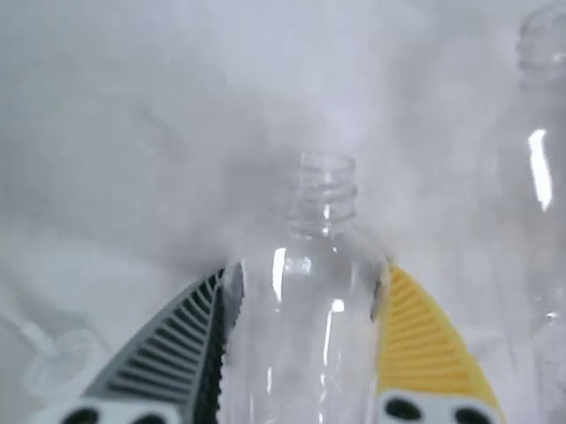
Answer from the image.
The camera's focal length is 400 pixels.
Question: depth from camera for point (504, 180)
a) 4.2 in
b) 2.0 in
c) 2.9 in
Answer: a) 4.2 in

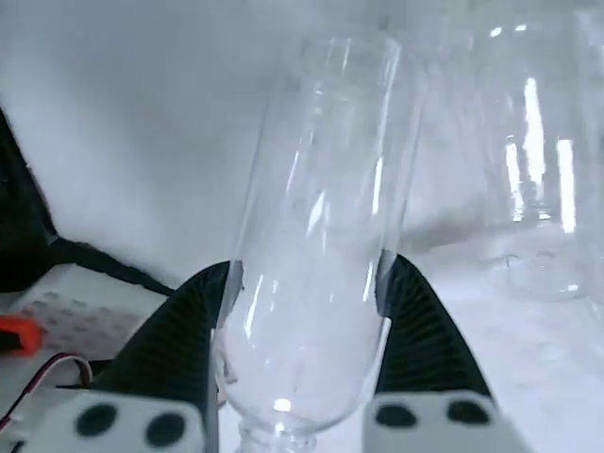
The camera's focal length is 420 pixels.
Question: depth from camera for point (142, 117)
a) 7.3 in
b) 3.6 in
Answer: a) 7.3 in

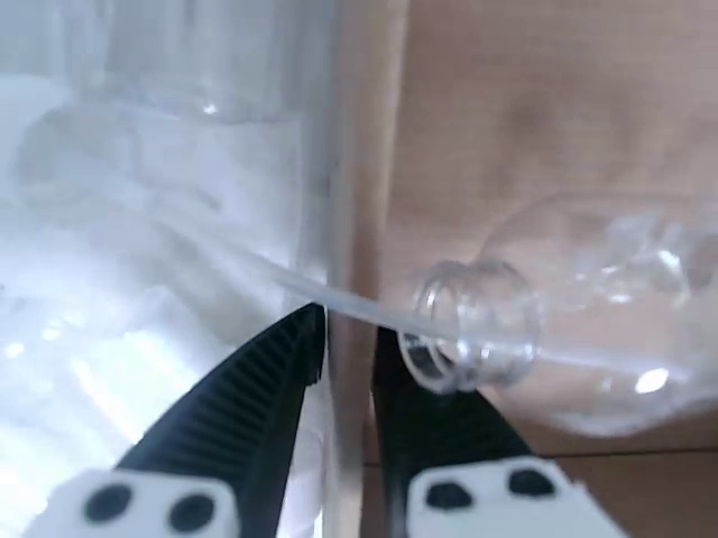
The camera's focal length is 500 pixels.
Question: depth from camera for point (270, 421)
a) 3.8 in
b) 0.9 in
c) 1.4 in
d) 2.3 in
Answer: a) 3.8 in

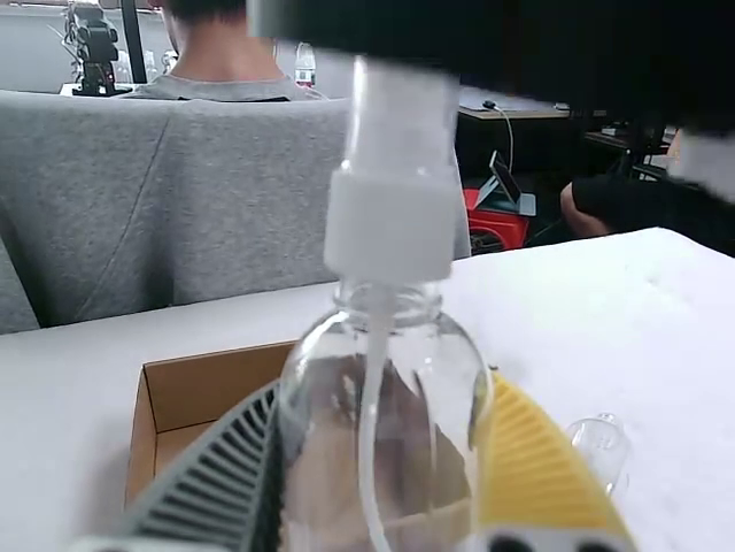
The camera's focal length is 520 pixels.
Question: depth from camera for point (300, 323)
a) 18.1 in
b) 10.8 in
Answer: a) 18.1 in

